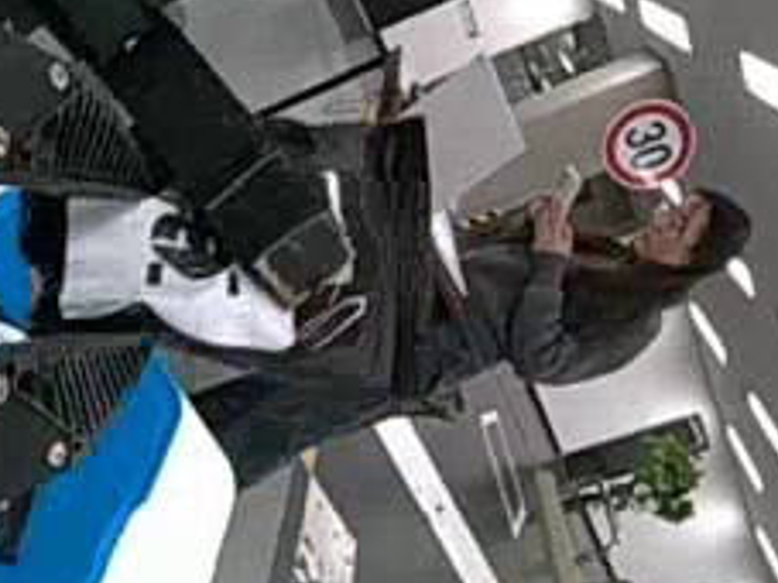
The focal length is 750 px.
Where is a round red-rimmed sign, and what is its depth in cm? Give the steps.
Pixel: (649, 145)
Edge pixels: (604, 145), (694, 145)
Size in pixels = 694 − 604 = 90 px
True size ≈ 43.1 cm
Depth = focal length × true size ÷ size in pixels = 750 × 43.1 ÷ 90 = 359.2 cm
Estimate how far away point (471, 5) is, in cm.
725.3
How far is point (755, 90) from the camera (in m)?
4.503
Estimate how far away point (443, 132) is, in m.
1.516
